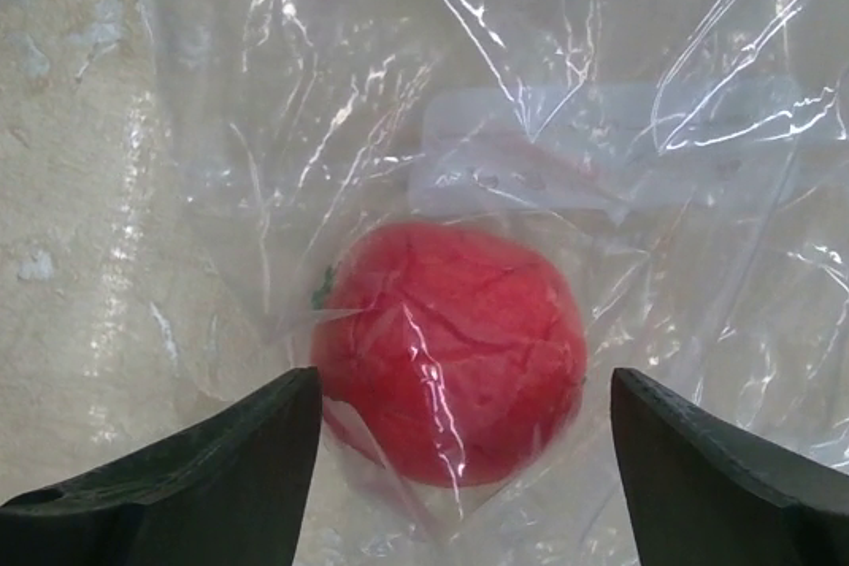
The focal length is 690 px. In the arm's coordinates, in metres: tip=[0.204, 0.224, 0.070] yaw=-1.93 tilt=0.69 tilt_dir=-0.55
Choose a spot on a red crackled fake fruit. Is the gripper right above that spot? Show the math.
Red crackled fake fruit: pixel (451, 349)
Where the gripper would land: (464, 376)
Gap right in the image ≈ -0.003 m
Gap up in the image ≈ 0.005 m
Image right, in the arm's axes = (cos(yaw), sin(yaw)) = (cos(-1.93), sin(-1.93)) = (-0.352, -0.936)
Image up, in the arm's axes = (-sin(yaw), cos(yaw)) = (0.936, -0.352)
Move = gap right * image right + gap up * image up = -0.003 * (-0.352, -0.936) + 0.005 * (0.936, -0.352) = (0.006, 0.001) m
New position = tip + move = (0.204, 0.224) + (0.006, 0.001) = (0.210, 0.225) m
Distance to move = sqrt(0.006^2 + 0.001^2) = 0.006 m
Lined up (within 0.02 m)? 0.006 < 0.02, so yes
